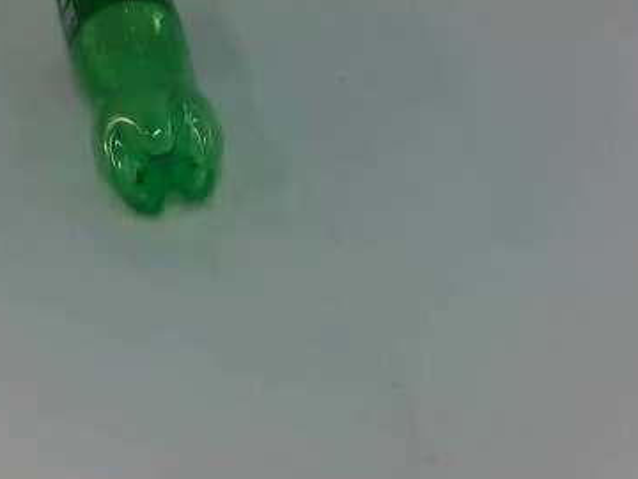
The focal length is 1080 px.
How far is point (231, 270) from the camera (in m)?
0.495
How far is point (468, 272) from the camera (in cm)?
48.7
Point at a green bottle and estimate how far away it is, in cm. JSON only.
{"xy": [156, 137], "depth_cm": 48.6}
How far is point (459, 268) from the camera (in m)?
0.488
